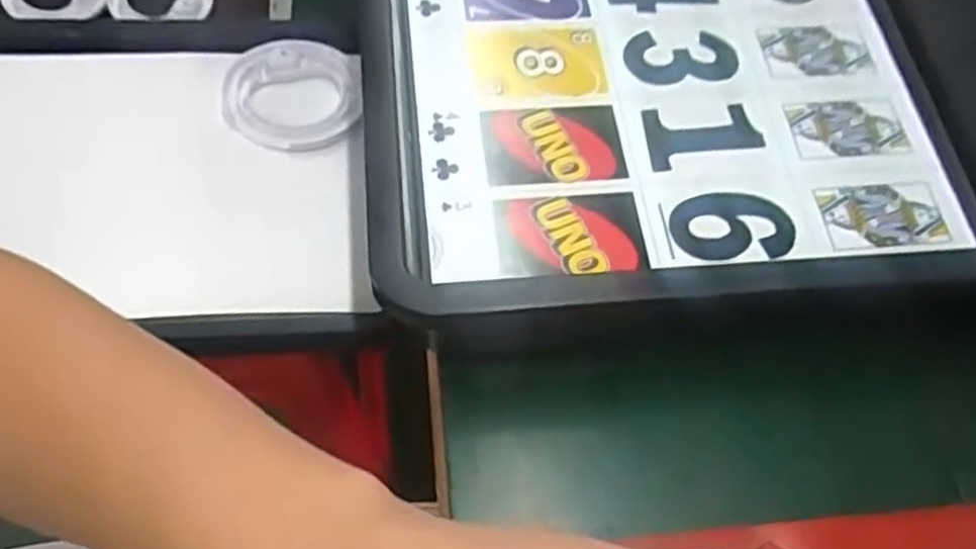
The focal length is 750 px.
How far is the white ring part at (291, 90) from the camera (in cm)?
74.8
